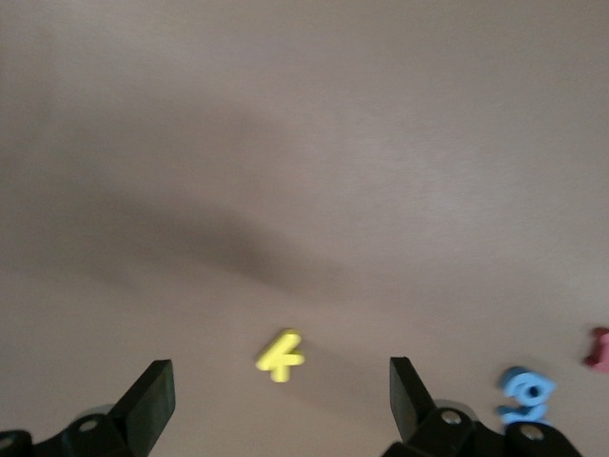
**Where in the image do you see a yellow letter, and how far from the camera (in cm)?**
(280, 355), 25 cm

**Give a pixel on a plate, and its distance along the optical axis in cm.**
Not visible.

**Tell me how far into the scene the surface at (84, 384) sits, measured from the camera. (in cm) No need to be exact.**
26

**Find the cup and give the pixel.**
Cup not visible.

